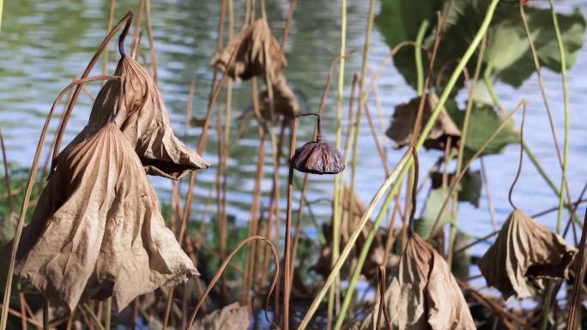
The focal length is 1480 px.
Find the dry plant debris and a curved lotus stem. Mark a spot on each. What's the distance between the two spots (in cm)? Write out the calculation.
Dry plant debris: pixel (100, 229), depth ≈ 204.9 cm
Curved lotus stem: pixel (85, 73), depth ≈ 223.4 cm
Gap across the image ≈ 23.2 cm
Depth gap = 223.4 - 204.9 = 18.5 cm
Distance = √(gap across the image² + depth gap²) = √(23.2² + 18.5²) = 29.7 cm
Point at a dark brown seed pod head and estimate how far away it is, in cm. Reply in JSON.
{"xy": [317, 159], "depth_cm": 220.7}
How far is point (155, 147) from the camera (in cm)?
218.9
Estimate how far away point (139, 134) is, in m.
2.160
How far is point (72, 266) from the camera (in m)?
2.036
